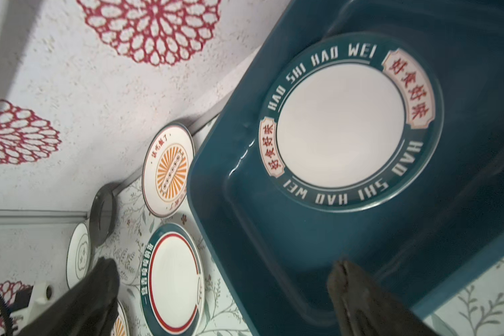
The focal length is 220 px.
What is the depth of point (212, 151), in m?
0.315
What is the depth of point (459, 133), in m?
0.194
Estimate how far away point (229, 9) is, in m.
0.309
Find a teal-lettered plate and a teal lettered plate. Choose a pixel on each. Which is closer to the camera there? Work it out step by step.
Teal-lettered plate: at (172, 285), depth: about 39.9 cm
Teal lettered plate: at (350, 126), depth: about 24.1 cm
Depths: 24.1 < 39.9
Answer: teal lettered plate
